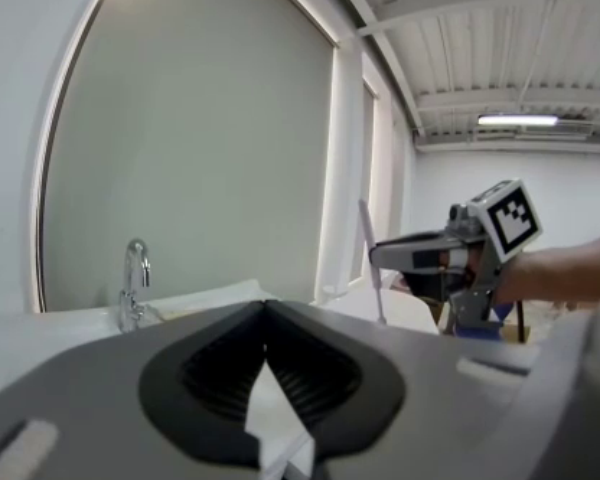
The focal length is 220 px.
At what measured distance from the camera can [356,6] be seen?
105.3 cm

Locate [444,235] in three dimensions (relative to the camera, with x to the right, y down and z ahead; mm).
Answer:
(184, 0, 262)

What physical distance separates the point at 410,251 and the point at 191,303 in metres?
0.617

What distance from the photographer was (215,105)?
0.695 meters

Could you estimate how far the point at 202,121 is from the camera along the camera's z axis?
0.667 metres

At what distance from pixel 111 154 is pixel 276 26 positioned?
44.23 inches

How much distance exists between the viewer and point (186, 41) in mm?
517

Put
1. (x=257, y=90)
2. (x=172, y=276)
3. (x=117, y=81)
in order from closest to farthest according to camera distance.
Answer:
(x=117, y=81)
(x=172, y=276)
(x=257, y=90)

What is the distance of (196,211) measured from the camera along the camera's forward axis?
2.398 feet

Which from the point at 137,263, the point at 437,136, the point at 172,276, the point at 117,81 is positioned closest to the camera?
the point at 137,263

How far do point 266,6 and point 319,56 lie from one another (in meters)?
0.569

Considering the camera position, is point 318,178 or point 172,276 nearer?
point 172,276

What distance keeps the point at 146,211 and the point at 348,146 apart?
4.462ft

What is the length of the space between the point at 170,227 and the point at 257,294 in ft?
1.362

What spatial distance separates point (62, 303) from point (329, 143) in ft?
5.502

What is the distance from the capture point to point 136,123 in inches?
18.94

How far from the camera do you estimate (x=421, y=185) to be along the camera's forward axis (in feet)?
12.582

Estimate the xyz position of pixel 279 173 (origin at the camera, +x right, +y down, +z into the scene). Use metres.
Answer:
(-0.102, -0.341, 1.079)

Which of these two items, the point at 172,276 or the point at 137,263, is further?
the point at 172,276

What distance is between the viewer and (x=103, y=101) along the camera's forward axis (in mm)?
380

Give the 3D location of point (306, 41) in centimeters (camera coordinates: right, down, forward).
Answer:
(10.5, -129.4, 108.4)

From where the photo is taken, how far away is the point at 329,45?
132.4cm

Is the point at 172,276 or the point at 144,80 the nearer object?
the point at 144,80
